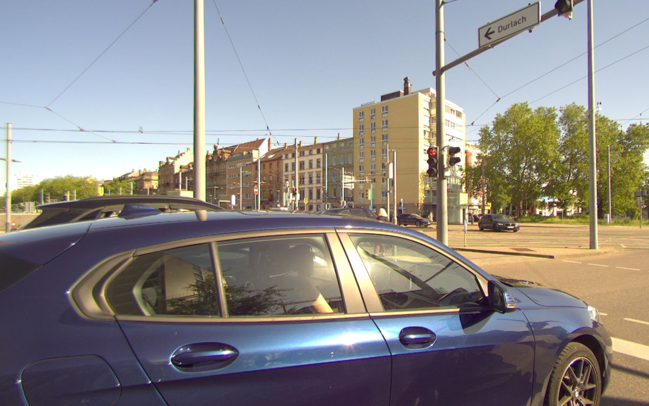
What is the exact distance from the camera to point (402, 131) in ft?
228

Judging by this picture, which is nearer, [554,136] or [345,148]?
[554,136]

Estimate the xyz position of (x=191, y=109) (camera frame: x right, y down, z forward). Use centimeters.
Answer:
(-307, -208, 873)

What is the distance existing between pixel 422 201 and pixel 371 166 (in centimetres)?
1244

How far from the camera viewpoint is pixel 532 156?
59298 mm

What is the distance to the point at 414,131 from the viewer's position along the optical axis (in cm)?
6756

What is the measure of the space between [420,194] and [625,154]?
34.6 m

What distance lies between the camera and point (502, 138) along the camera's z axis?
65199mm

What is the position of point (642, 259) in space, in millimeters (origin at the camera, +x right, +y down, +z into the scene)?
(9525, 1632, 10687)

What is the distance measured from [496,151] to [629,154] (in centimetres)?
2069

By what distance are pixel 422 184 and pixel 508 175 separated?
1546cm

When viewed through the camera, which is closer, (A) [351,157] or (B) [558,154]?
(B) [558,154]

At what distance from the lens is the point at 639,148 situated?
64731 mm

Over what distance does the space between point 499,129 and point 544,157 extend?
876cm

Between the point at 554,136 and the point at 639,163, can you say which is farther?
the point at 639,163

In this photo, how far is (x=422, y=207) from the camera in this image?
2703 inches

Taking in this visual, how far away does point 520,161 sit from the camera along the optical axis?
221 ft

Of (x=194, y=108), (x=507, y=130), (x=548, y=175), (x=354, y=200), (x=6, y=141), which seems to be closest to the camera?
(x=194, y=108)

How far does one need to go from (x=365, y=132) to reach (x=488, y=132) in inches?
926

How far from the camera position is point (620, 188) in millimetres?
60350

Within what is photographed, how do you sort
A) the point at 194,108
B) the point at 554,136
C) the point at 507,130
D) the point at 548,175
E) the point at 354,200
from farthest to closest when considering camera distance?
the point at 354,200, the point at 507,130, the point at 548,175, the point at 554,136, the point at 194,108

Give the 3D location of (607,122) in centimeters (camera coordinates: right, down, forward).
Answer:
(5498, -1489, 6978)

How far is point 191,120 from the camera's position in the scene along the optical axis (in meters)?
8.69
